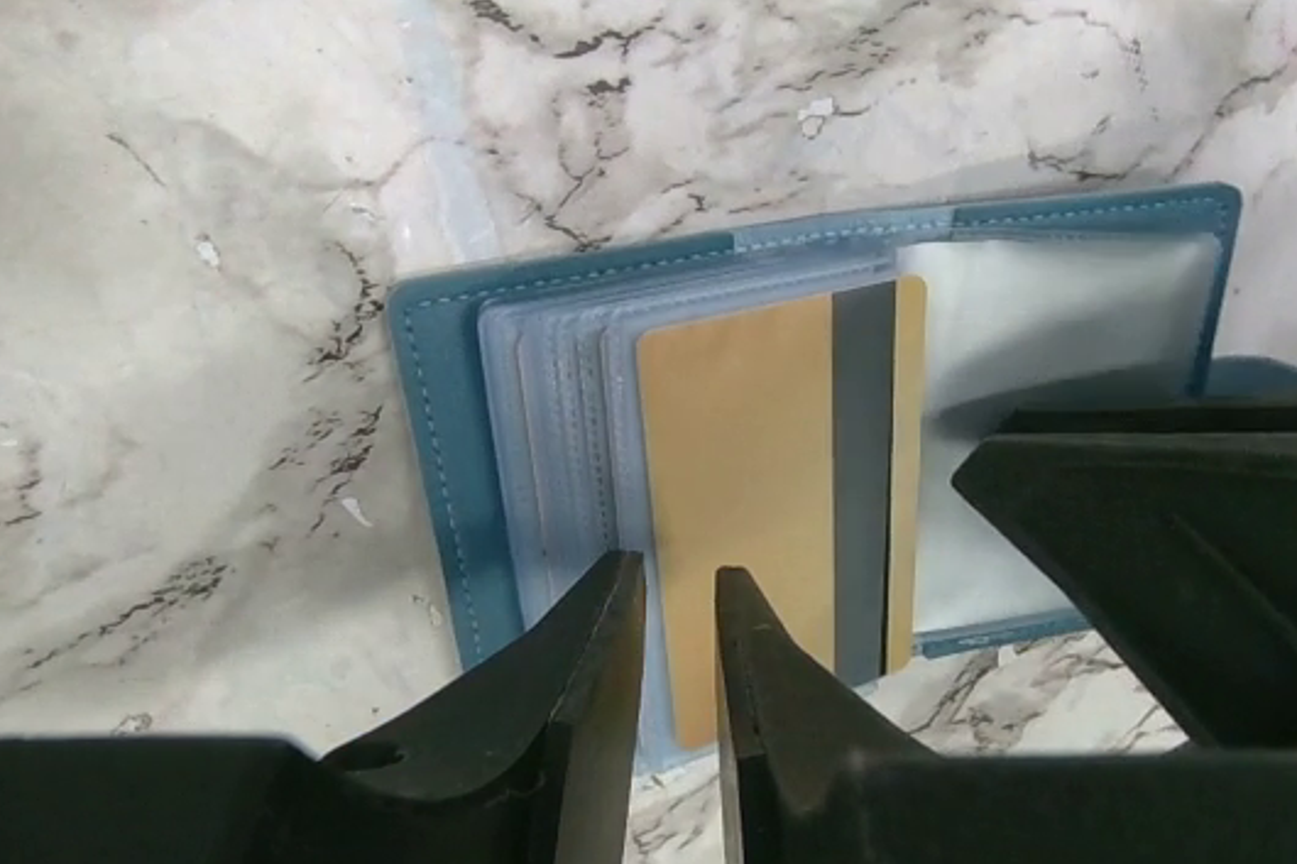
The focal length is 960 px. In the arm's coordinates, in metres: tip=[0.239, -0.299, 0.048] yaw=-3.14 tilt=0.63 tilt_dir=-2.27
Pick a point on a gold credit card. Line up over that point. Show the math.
Gold credit card: pixel (767, 483)
Going straight down, the gripper lands at: (628, 540)
Gap right in the image ≈ 0.025 m
Gap up in the image ≈ 0.007 m
Image right, in the arm's axes = (cos(yaw), sin(yaw)) = (cos(-3.14), sin(-3.14)) = (-1.000, -0.002)
Image up, in the arm's axes = (-sin(yaw), cos(yaw)) = (0.002, -1.000)
Move = gap right * image right + gap up * image up = 0.025 * (-1.000, -0.002) + 0.007 * (0.002, -1.000) = (-0.025, -0.007) m
New position = tip + move = (0.239, -0.299) + (-0.025, -0.007) = (0.214, -0.306) m
Length of the move = sqrt((-0.025)^2 + (-0.007)^2) = 0.026 m
Lined up before the move (within 0.02 m)? 0.026 >= 0.02, so no
